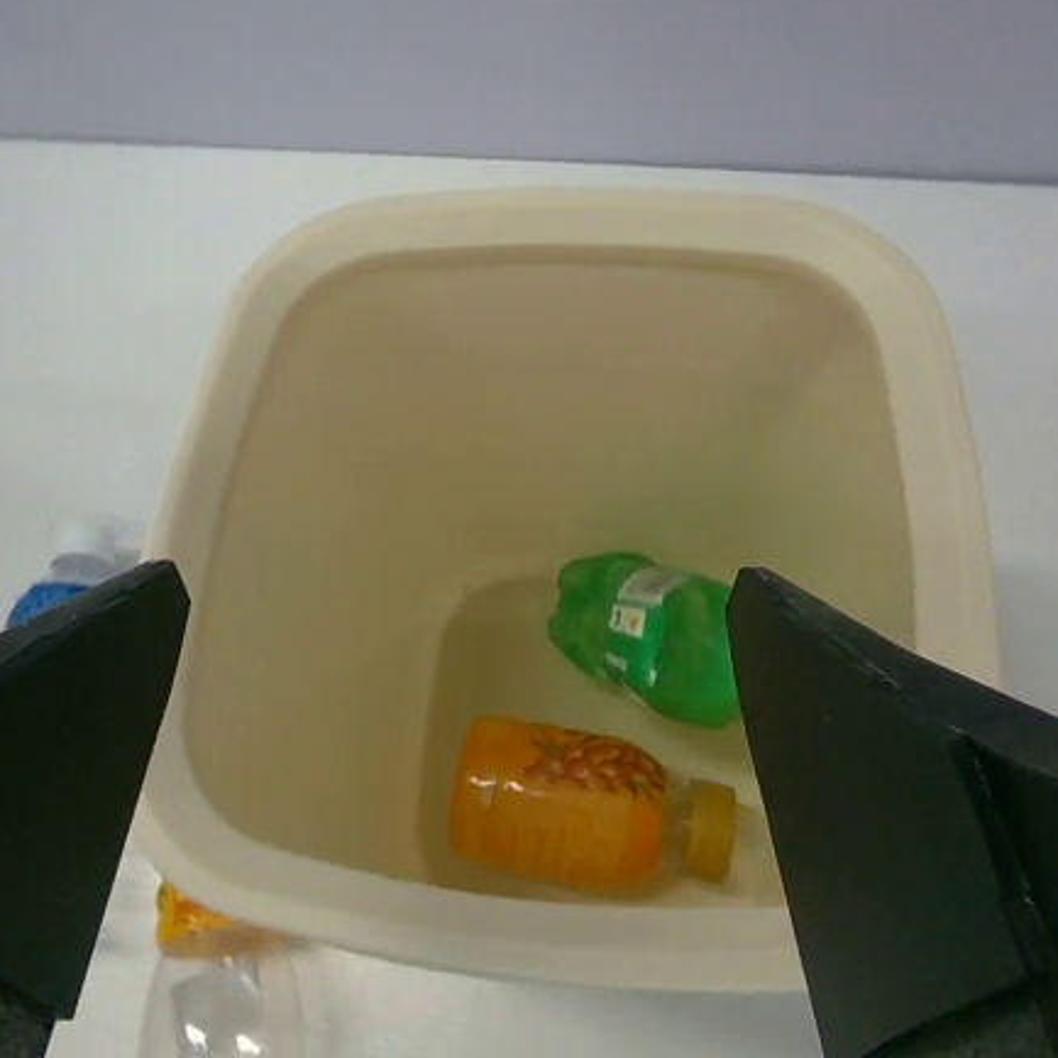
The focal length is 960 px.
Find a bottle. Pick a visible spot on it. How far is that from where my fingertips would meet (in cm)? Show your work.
Where the fingertips would meet: at (450, 588), depth: about 14.9 cm
Bottle: at (568, 807), depth: about 35.3 cm
Forward = object depth - fingertip depth = 35.3 - 14.9 = 20.4 cm
Right of the fingertips: about 3.5 cm
Down from the fingertips: about 10.7 cm
Total distance = sqrt(forward^2 + right^2 + down^2) = sqrt(20.4^2 + 3.5^2 + 10.7^2) = 23.3 cm
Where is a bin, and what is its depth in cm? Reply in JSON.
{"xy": [470, 392], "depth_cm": 35.1}
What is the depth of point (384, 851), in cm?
43.6
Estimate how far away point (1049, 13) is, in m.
0.495
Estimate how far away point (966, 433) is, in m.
0.238
